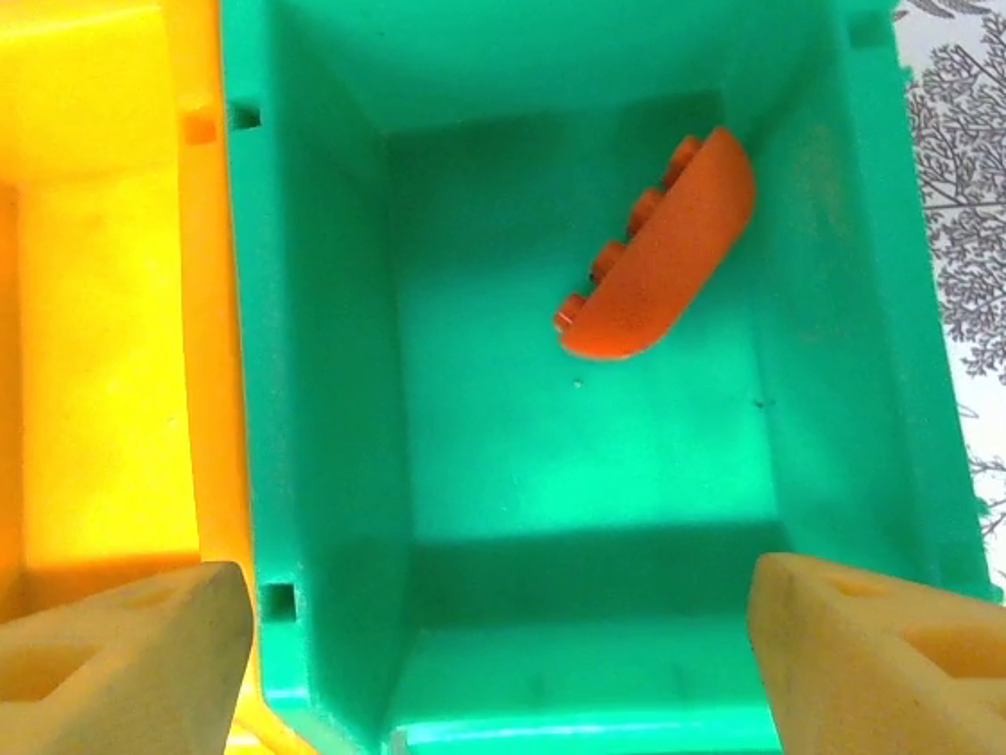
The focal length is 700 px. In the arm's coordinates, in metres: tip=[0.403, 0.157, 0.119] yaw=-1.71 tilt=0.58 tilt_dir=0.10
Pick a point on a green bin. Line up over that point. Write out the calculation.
Green bin: at (316, 345)
Going straight down, the gripper lands at: (551, 499)
Error right in the image ≈ -0.040 m
Error up in the image ≈ 0.037 m
Image right, in the arm's axes = (cos(yaw), sin(yaw)) = (cos(-1.71), sin(-1.71)) = (-0.139, -0.990)
Image up, in the arm's axes = (-sin(yaw), cos(yaw)) = (0.990, -0.139)
Move = error right * image right + error up * image up = -0.040 * (-0.139, -0.990) + 0.037 * (0.990, -0.139) = (0.042, 0.034) m
Target = tip + move = (0.403, 0.157) + (0.042, 0.034) = (0.445, 0.191) m
Length of the move = sqrt(0.042^2 + 0.034^2) = 0.054 m
Lined up already (within 0.02 m)? 0.054 >= 0.02, so no
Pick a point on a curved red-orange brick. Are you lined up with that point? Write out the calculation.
Curved red-orange brick: at (664, 250)
Going straight down, the gripper lands at: (551, 499)
Error right in the image ≈ 0.029 m
Error up in the image ≈ 0.061 m
Image right, in the arm's axes = (cos(yaw), sin(yaw)) = (cos(-1.71), sin(-1.71)) = (-0.139, -0.990)
Image up, in the arm's axes = (-sin(yaw), cos(yaw)) = (0.990, -0.139)
Move = error right * image right + error up * image up = 0.029 * (-0.139, -0.990) + 0.061 * (0.990, -0.139) = (0.056, -0.037) m
Target = tip + move = (0.403, 0.157) + (0.056, -0.037) = (0.459, 0.120) m
Length of the move = sqrt(0.056^2 + (-0.037)^2) = 0.067 m
Lined up (within 0.02 m)? 0.067 >= 0.02, so no
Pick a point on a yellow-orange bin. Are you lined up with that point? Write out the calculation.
Yellow-orange bin: at (94, 253)
Going straight down, the gripper lands at: (551, 499)
Error right in the image ≈ -0.140 m
Error up in the image ≈ 0.074 m
Image right, in the arm's axes = (cos(yaw), sin(yaw)) = (cos(-1.71), sin(-1.71)) = (-0.139, -0.990)
Image up, in the arm's axes = (-sin(yaw), cos(yaw)) = (0.990, -0.139)
Move = error right * image right + error up * image up = -0.140 * (-0.139, -0.990) + 0.074 * (0.990, -0.139) = (0.093, 0.128) m
Target = tip + move = (0.403, 0.157) + (0.093, 0.128) = (0.496, 0.285) m
Length of the move = sqrt(0.093^2 + 0.128^2) = 0.158 m
Lined up (within 0.02 m)? 0.158 >= 0.02, so no
